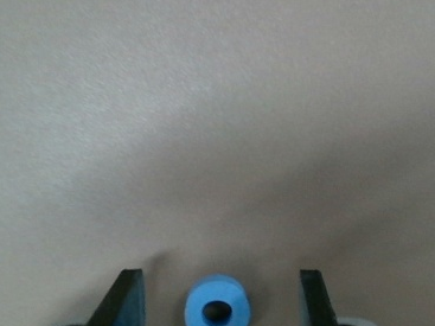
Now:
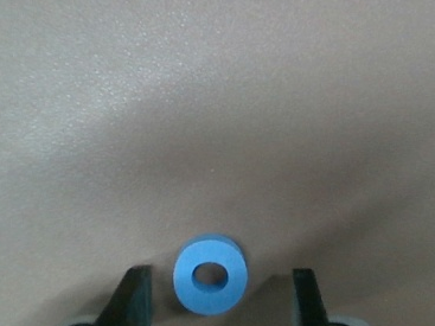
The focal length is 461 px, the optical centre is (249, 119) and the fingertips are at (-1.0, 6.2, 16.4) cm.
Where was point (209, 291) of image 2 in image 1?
out of view
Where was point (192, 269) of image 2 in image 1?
[201, 307]
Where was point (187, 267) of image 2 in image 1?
[197, 304]
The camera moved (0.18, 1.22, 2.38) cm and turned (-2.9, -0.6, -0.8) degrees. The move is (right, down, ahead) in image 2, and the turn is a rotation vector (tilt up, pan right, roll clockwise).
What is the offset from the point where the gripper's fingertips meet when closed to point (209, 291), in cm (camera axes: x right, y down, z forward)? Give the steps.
Match in image 1: out of view, so can't triangulate
Estimated depth ≈ 15.2 cm
Right of the camera = (x - centre x) * depth / focal length = (209 - 249) * 15.2 / 461 = -1.3 cm
Down from the camera = (y - centre y) * depth / focal length = (291 - 119) * 15.2 / 461 = 5.7 cm
From the fingertips = (right, down, depth) - fingertips = (-1.3, 5.7, 15.2) - (-1.0, 6.2, 16.4) = (-0.3, -0.5, -1.2) cm
Is that point where the fingertips would close? yes
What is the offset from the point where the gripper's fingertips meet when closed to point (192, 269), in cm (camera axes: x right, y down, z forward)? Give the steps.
Match in image 1: (201, 307)
Lens distortion: small
Without the rotation = (201, 307) rotated by (2.9, 0.6, 0.8) degrees = (204, 279)
Parallax in x = 204 - 192 = 12 px
Pixels from centre = 204 - 249 = -45 px
Depth = (focal length * move right - pixels from centre * move ahead) / parallax = (461 * 0.18 - (-45) * 2.38) / 12 = (82.98 - (-107.1)) / 12 = 190.08 / 12 = 15.8 cm
Right of the camera = (x - centre x) * depth / focal length = (192 - 249) * 15.8 / 461 = -2.0 cm
Down from the camera = (y - centre y) * depth / focal length = (269 - 119) * 15.8 / 461 = 5.1 cm
From the fingertips = (right, down, depth) - fingertips = (-2.0, 5.1, 15.8) - (-1.0, 6.2, 16.4) = (-1.0, -1.1, -0.6) cm
Is that point where the fingertips would close? maybe
